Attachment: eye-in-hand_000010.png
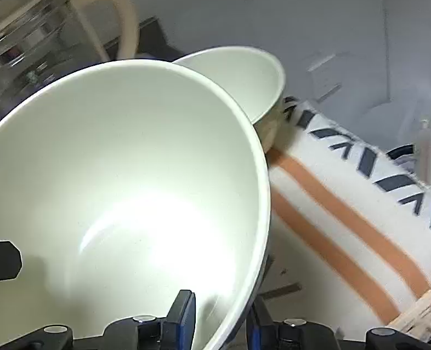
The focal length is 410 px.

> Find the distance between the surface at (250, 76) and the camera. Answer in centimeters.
39.3
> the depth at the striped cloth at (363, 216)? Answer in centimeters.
30.9
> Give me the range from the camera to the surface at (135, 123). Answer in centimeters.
17.5
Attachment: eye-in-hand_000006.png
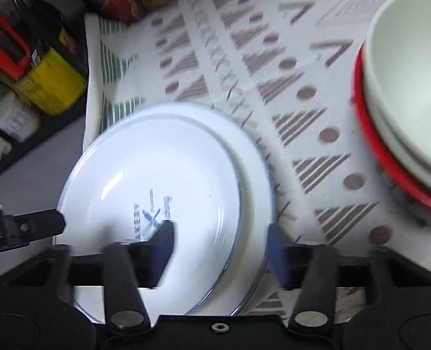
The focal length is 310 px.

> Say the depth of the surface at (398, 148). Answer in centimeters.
13.4
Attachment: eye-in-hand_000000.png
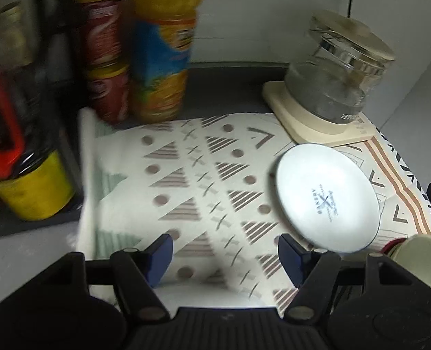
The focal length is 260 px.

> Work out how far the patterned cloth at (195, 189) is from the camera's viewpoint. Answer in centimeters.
31.9
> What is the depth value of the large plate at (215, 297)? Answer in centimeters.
23.0
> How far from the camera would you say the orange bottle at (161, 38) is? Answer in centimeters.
25.6
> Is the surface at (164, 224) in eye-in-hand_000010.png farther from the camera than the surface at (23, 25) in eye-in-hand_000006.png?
Nope
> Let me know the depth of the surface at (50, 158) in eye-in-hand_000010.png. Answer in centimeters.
18.0
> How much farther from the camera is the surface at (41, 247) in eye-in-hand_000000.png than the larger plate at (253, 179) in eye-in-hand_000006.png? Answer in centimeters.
3.2
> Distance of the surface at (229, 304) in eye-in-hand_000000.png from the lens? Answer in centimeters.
22.3
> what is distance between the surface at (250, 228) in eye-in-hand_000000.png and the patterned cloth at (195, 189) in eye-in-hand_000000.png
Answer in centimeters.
8.4
